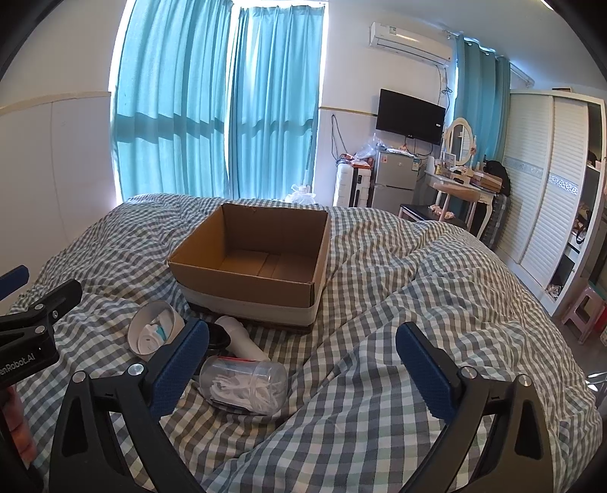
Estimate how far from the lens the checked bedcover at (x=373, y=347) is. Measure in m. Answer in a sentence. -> The picture puts the checked bedcover at (x=373, y=347) at a depth of 0.23 meters.
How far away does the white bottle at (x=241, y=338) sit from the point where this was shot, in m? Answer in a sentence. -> In camera coordinates, the white bottle at (x=241, y=338) has a depth of 0.30 meters.
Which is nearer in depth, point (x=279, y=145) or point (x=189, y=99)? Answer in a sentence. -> In the depth comparison of point (x=279, y=145) and point (x=189, y=99), the closer one is point (x=189, y=99).
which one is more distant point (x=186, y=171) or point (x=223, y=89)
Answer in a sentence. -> Of point (x=186, y=171) and point (x=223, y=89), the one sitting further away is point (x=223, y=89).
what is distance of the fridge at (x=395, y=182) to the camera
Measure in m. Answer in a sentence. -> Measured from the camera, the fridge at (x=395, y=182) is 1.88 meters away.
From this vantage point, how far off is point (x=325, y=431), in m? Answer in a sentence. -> The estimated depth of point (x=325, y=431) from the camera is 0.15 meters.
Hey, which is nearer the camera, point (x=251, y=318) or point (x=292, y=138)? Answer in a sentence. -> In the comparison between point (x=251, y=318) and point (x=292, y=138), the closer to the camera is point (x=251, y=318).
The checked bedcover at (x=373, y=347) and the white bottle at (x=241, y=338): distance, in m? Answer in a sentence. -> The distance from the checked bedcover at (x=373, y=347) to the white bottle at (x=241, y=338) is 0.17 meters.
